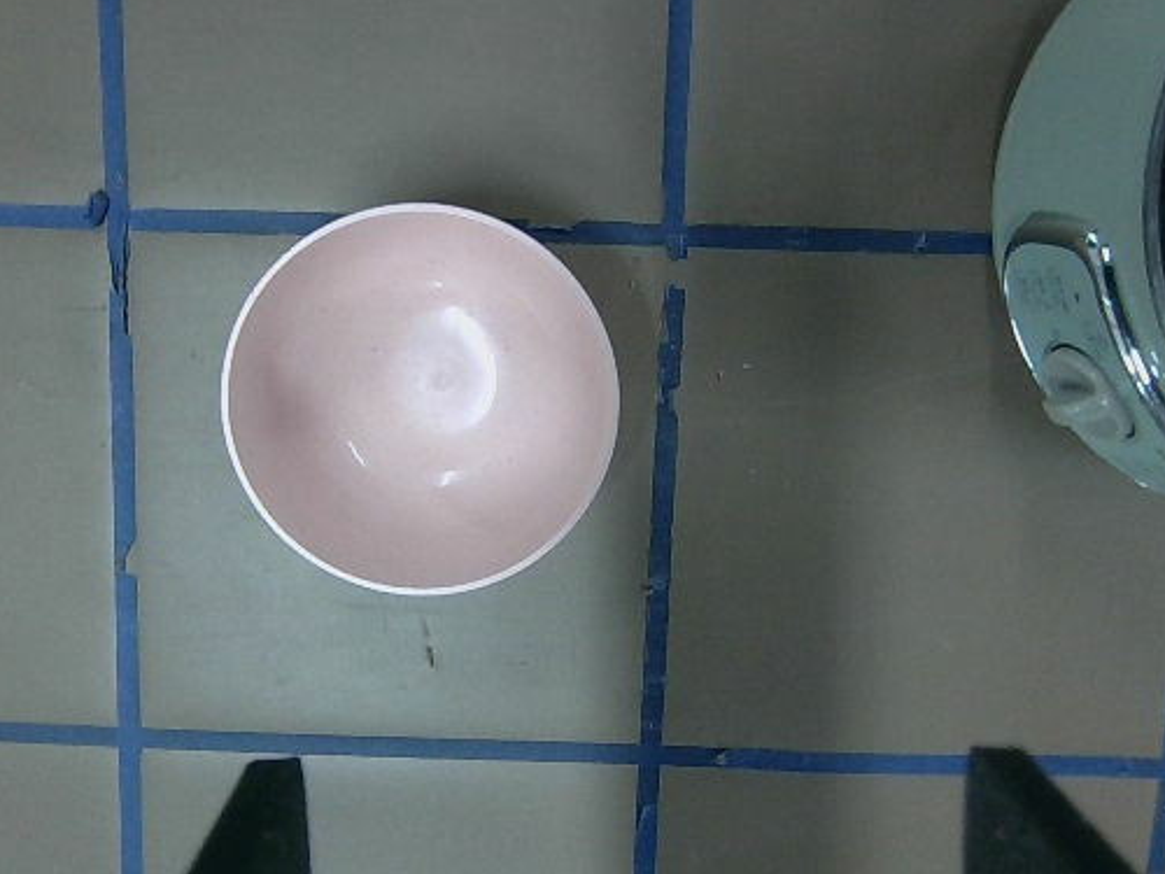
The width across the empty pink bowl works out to 15.0 cm.
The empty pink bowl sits 46.8 cm from the camera.
